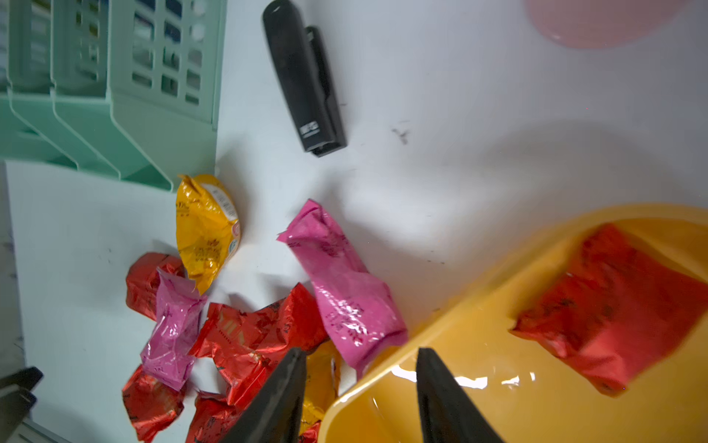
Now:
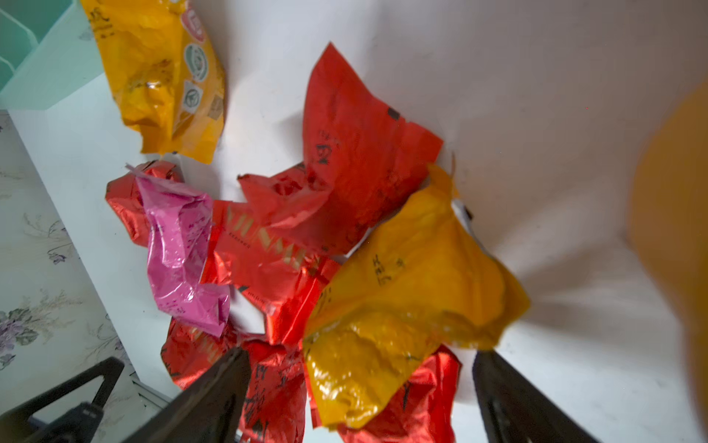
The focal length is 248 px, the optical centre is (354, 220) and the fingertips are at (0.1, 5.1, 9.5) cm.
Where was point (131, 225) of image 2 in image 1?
[135, 296]
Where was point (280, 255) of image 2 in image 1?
[248, 351]
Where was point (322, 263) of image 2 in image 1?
[270, 359]
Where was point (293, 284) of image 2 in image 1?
[251, 369]
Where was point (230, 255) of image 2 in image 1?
[217, 345]
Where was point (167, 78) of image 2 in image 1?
[217, 255]
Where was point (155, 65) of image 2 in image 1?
[210, 243]
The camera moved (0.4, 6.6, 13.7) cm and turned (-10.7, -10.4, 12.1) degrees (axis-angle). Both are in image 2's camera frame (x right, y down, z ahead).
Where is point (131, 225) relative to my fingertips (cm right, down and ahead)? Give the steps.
Match in image 1: (135, 296)
Lens distortion: small
Without the rotation = (135, 296) rotated by (10.7, 10.4, -12.1) degrees = (225, 274)
Shift in x = 225 − 131 = 94 px
Pixels from centre = 225 − 354 = -129 px
Depth = (focal length × move right − pixels from centre × move ahead) / shift = (248 × 0.4 − (-129) × 13.7) / 94 = (99.2 − (-1767.3)) / 94 = 1866.5 / 94 = 19.9 cm
Right of the camera = (x − centre x) × depth / focal length = (131 − 354) × 19.9 / 248 = -17.9 cm
Down from the camera = (y − centre y) × depth / focal length = (225 − 220) × 19.9 / 248 = 0.4 cm
From the fingertips = (right, down, depth) − fingertips = (-17.9, 0.4, 19.9) − (0.1, 5.1, 9.5) = (-18.0, -4.7, 10.4) cm
Between the fingers? no
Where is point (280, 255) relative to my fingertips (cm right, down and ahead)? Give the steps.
Match in image 1: (248, 351)
Lens distortion: small, but non-square pixels can throw off triangulation
Depth ≈ 13.1 cm
Right of the camera = (x − centre x) × depth / focal length = (280 − 354) × 13.1 / 248 = -3.9 cm
Down from the camera = (y − centre y) × depth / focal length = (255 − 220) × 13.1 / 248 = 1.8 cm
From the fingertips = (right, down, depth) − fingertips = (-3.9, 1.8, 13.1) − (0.1, 5.1, 9.5) = (-4.0, -3.3, 3.6) cm
Between the fingers? no
